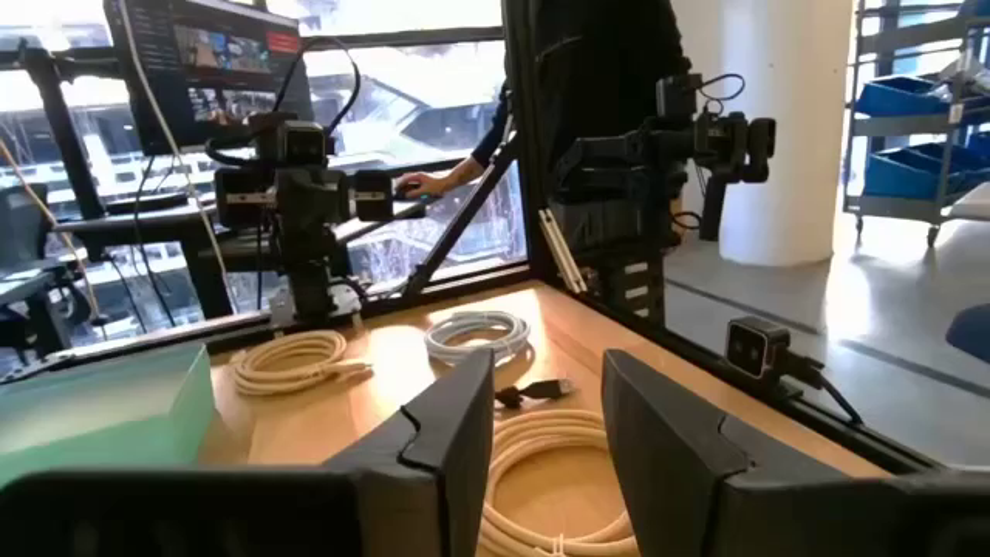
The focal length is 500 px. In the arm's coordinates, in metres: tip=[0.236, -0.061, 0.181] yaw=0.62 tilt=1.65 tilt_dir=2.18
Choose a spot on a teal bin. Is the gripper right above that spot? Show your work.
Teal bin: pixel (146, 427)
Spot straight below the gripper: below the picture
Offset right in the picture ~ -0.300 m
Offset up in the picture ~ 0.236 m
Picture right, in the arm's axes = (cos(yaw), sin(yaw)) = (cos(0.62), sin(0.62)) = (0.814, 0.581)
Picture up, in the arm's axes = (-sin(yaw), cos(yaw)) = (-0.581, 0.814)
Move = offset right * picture right + offset up * picture up = -0.300 * (0.814, 0.581) + 0.236 * (-0.581, 0.814) = (-0.381, 0.018) m
Goal = tip + move = (0.236, -0.061) + (-0.381, 0.018) = (-0.145, -0.043) m
Distance to move = sqrt((-0.381)**2 + 0.018**2) = 0.381 m
Lined up (within 0.02 m)? 0.381 >= 0.02, so no
